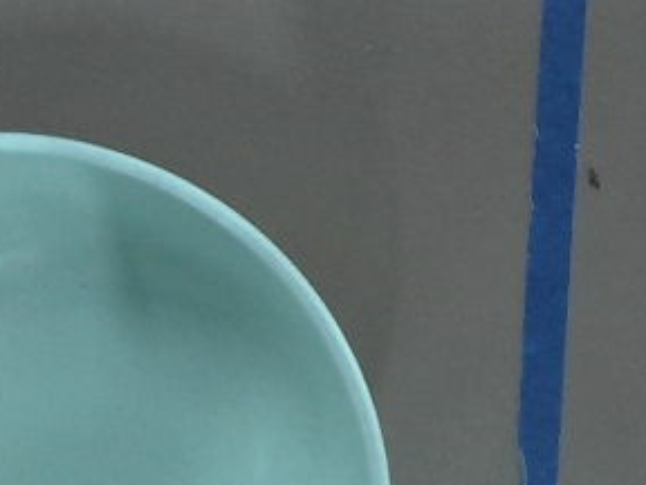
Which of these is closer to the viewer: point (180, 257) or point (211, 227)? Point (211, 227)
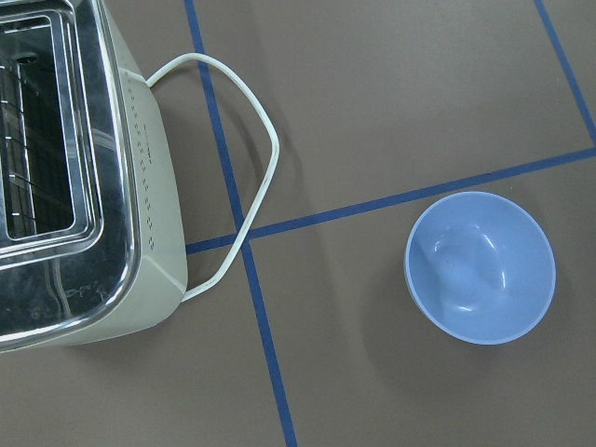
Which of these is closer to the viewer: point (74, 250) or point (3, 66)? Point (74, 250)
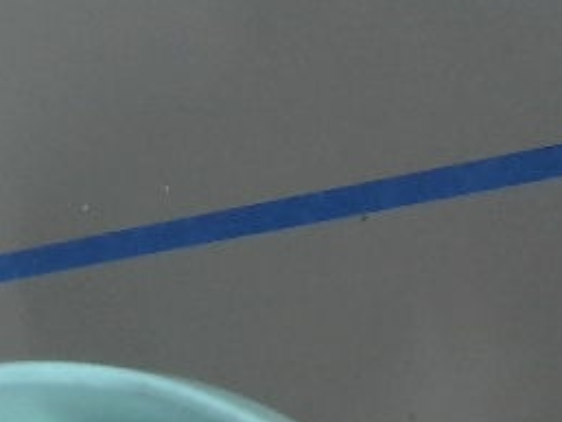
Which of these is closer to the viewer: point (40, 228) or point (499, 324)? Point (499, 324)
